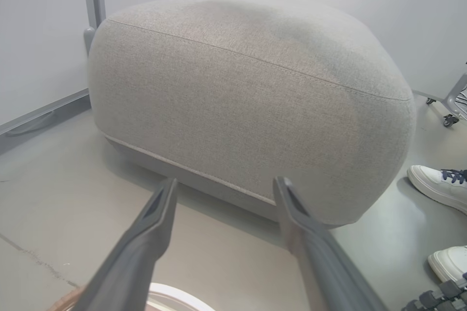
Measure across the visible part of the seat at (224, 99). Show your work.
Actual size: about 50.9 cm
Endpoints: (88, 79), (414, 129)
Size in pixels = sqrt((414 - 88)^2 + (129 - 79)^2) = 330 px
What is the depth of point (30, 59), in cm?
51.6
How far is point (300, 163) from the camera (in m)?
0.34
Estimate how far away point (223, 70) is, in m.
0.32
